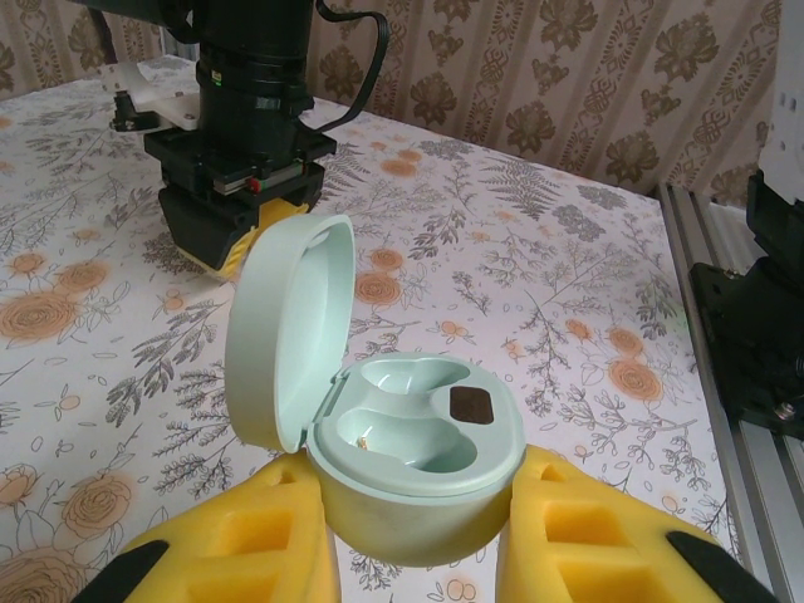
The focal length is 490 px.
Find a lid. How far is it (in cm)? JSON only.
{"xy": [297, 357], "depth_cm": 9.9}
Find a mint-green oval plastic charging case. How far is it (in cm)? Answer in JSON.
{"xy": [415, 436], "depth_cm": 9.2}
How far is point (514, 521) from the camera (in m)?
0.065
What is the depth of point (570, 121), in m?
0.645
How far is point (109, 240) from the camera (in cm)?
36.5
